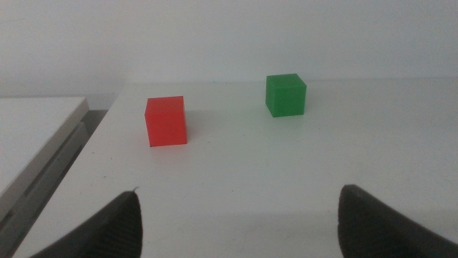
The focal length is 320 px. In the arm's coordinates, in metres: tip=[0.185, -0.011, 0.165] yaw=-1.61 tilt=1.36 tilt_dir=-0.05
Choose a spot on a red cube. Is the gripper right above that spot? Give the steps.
Red cube: at (164, 112)
Spot straight below the gripper: below the picture
Gap right in the picture ≈ -0.084 m
Gap up in the picture ≈ 0.292 m
Picture right, in the arm's axes = (cos(yaw), sin(yaw)) = (cos(-1.61), sin(-1.61)) = (-0.039, -0.999)
Picture up, in the arm's axes = (-sin(yaw), cos(yaw)) = (0.999, -0.039)
Move = gap right × picture right + gap up × picture up = -0.084 × (-0.039, -0.999) + 0.292 × (0.999, -0.039) = (0.295, 0.073) m
New position = tip + move = (0.185, -0.011) + (0.295, 0.073) = (0.480, 0.062) m
Length of the move = √(0.295² + 0.073²) = 0.304 m
Lined up (within 0.02 m)? 0.304 ≥ 0.02, so no
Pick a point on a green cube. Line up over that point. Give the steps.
Green cube: at (285, 85)
Spot straight below the gripper: below the picture
Gap right in the picture ≈ 0.089 m
Gap up in the picture ≈ 0.372 m
Picture right, in the arm's axes = (cos(yaw), sin(yaw)) = (cos(-1.61), sin(-1.61)) = (-0.039, -0.999)
Picture up, in the arm's axes = (-sin(yaw), cos(yaw)) = (0.999, -0.039)
Move = gap right × picture right + gap up × picture up = 0.089 × (-0.039, -0.999) + 0.372 × (0.999, -0.039) = (0.368, -0.103) m
New position = tip + move = (0.185, -0.011) + (0.368, -0.103) = (0.553, -0.114) m
Length of the move = √(0.368² + (-0.103)²) = 0.382 m
Lined up already (within 0.02 m)? 0.382 ≥ 0.02, so no
